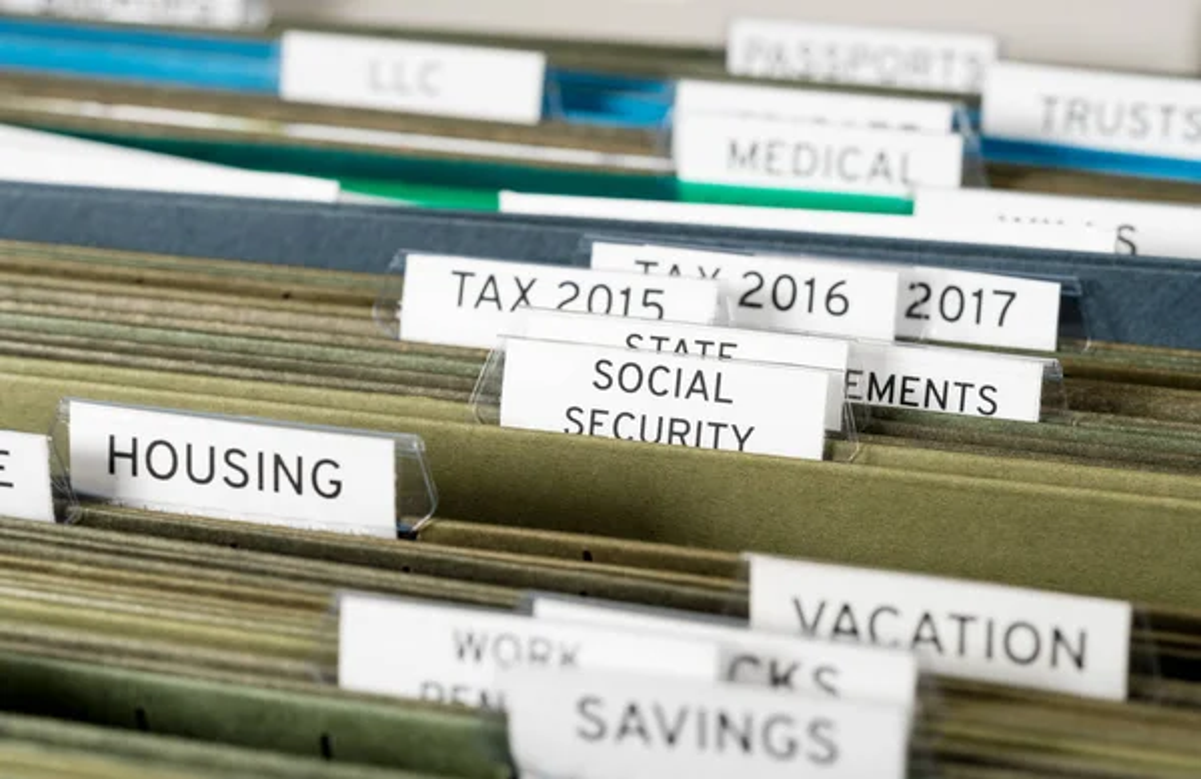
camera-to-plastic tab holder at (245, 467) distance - 378 mm.
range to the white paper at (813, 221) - 441 mm.
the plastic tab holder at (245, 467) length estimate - 58 mm.
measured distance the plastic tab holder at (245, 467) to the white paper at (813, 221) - 116 mm.
